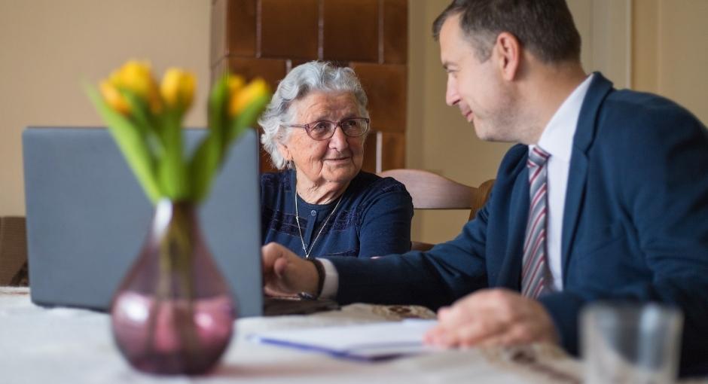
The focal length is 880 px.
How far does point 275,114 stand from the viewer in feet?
8.02

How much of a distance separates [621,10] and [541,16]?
8.28 ft

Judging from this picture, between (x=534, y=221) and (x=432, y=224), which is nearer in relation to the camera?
(x=534, y=221)

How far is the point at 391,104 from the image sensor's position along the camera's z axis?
12.6 feet

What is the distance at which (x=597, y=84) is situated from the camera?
147 centimetres

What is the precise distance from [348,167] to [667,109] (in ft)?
3.63

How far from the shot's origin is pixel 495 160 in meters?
4.33

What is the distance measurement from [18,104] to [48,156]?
112 inches

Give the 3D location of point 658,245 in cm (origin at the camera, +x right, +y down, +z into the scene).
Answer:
(41, 7, 120)

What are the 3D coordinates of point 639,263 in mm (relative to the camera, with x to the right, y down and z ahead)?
(413, 103, 1277)

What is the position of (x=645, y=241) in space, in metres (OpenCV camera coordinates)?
(0.41, 0.07, 1.23)

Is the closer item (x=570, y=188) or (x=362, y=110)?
(x=570, y=188)

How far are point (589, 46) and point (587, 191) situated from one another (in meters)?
2.87

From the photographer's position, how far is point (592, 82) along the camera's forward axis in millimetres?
1482

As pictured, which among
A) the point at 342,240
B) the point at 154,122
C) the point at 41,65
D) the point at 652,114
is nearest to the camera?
the point at 154,122

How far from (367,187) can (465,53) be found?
2.57ft

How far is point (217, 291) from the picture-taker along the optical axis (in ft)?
2.66

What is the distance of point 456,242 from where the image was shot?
1.73 meters

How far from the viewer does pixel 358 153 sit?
7.67 feet

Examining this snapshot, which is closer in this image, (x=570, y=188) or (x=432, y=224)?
(x=570, y=188)

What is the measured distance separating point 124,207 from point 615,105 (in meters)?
0.77

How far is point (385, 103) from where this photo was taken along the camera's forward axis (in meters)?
3.83

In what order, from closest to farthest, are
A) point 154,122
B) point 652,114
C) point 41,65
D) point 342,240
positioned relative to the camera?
point 154,122
point 652,114
point 342,240
point 41,65
